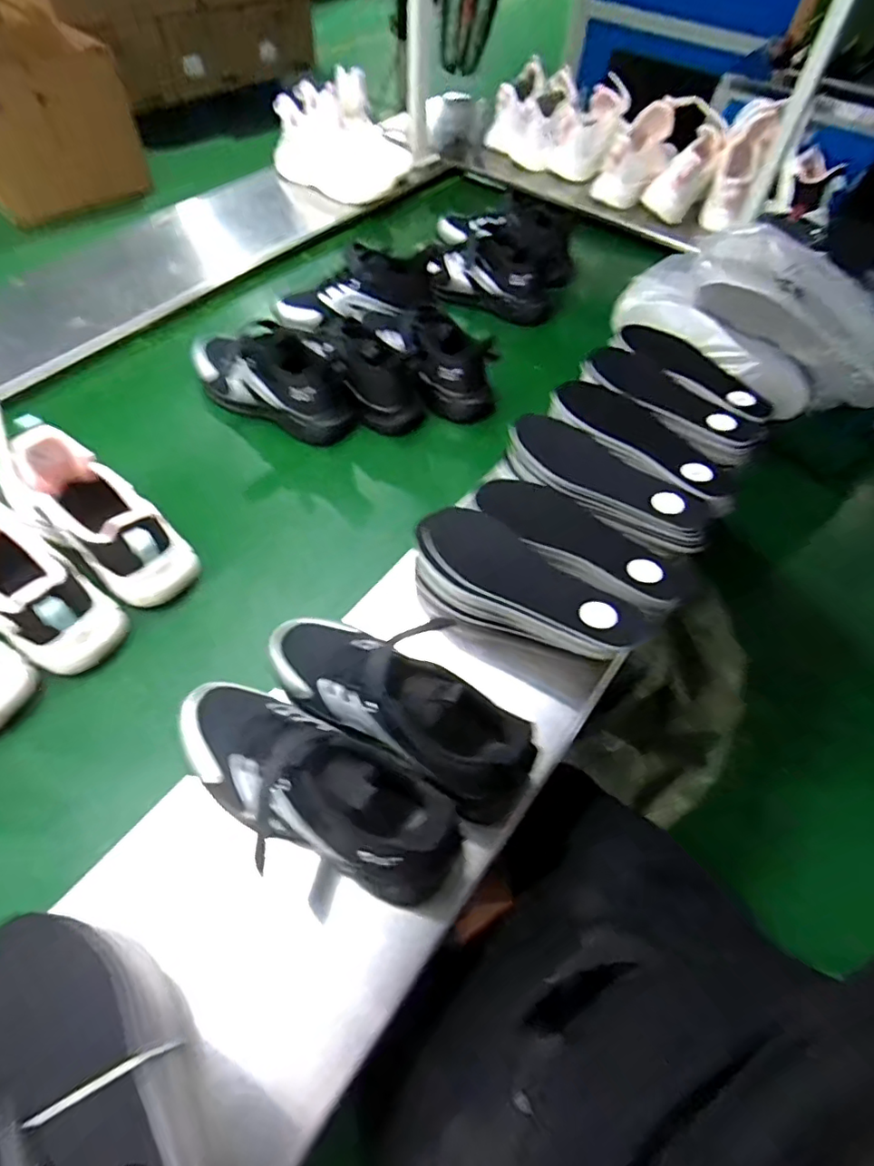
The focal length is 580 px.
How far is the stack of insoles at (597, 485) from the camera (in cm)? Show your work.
Edge pixels: (510, 433), (705, 540)
Actual span ≈ 24.2 cm
Span in the image = √((705 - 510)² + (540 - 433)²) = 222 px
Depth = focal length · actual span / span in the image = 580 · 24.2 / 222 = 63.2 cm
